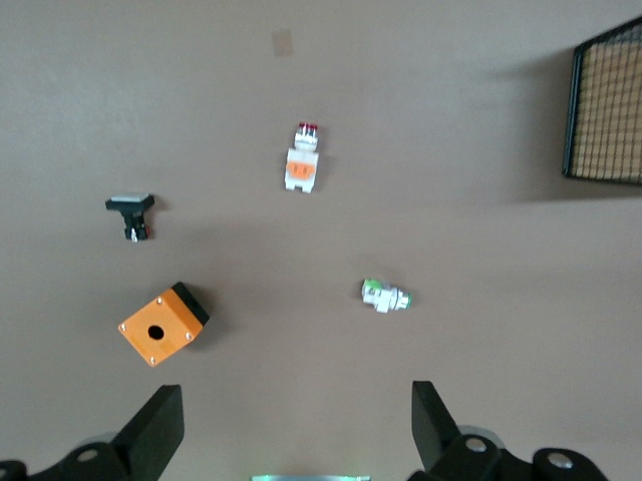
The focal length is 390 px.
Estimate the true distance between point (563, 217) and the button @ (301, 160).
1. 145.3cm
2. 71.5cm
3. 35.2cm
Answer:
3
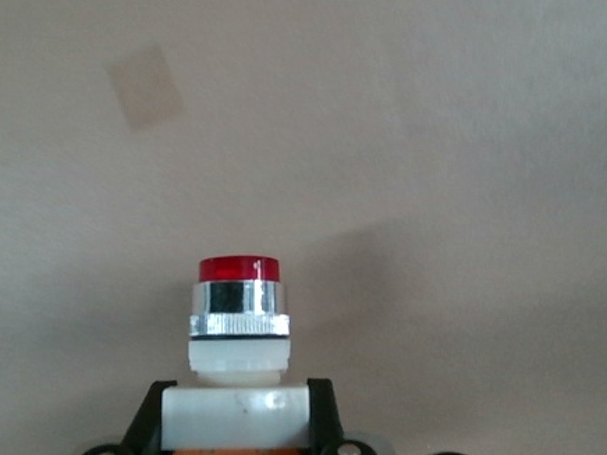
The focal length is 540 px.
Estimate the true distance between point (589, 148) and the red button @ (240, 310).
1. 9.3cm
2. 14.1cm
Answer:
2
